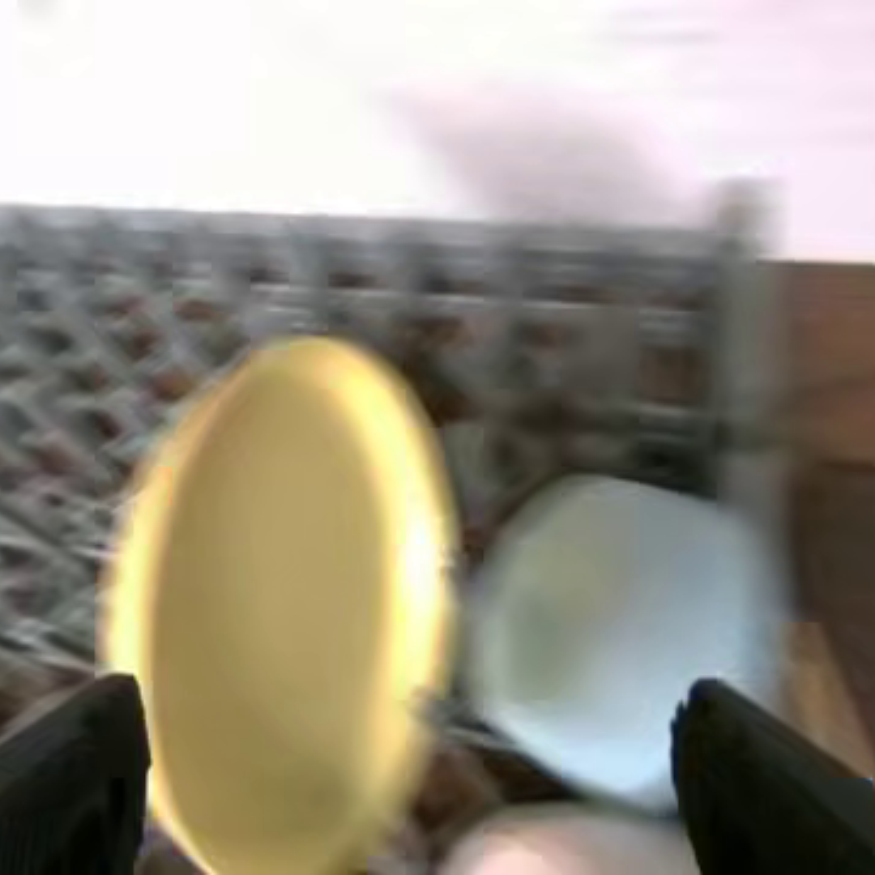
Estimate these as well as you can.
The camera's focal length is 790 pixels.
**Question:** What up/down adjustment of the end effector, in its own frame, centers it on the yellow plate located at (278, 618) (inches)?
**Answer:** Down 3.9 in

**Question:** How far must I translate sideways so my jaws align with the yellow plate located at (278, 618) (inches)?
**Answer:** Left 1.7 in

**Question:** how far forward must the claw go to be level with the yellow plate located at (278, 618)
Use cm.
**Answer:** 14.1 cm

